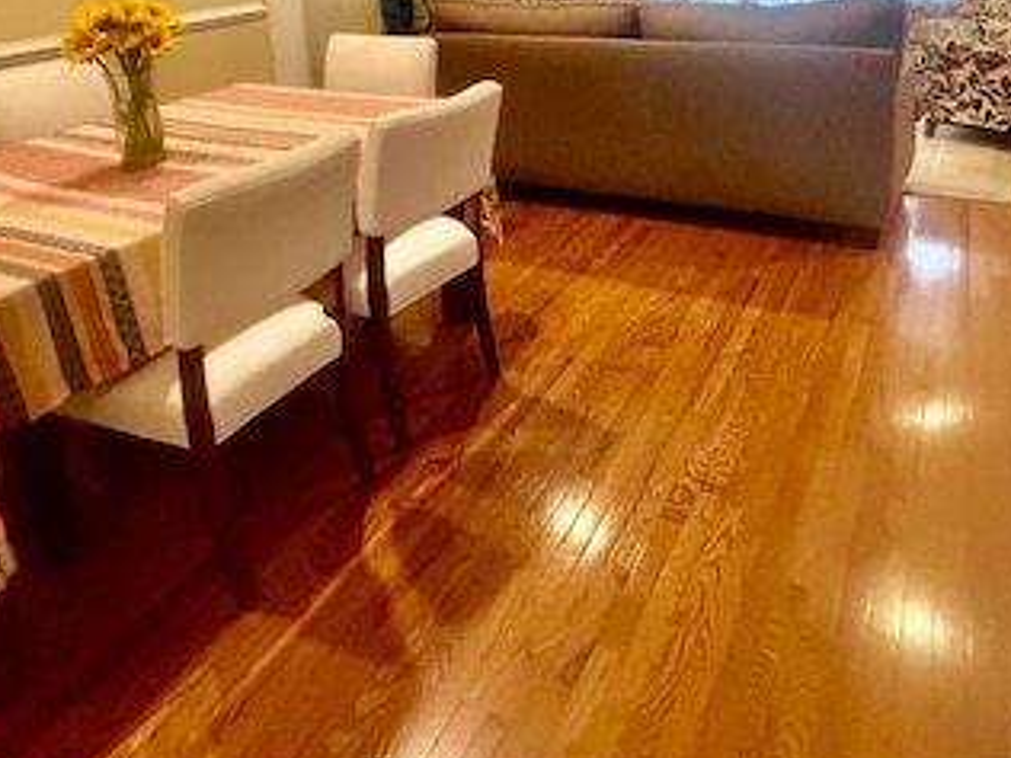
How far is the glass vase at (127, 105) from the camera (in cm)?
206.2
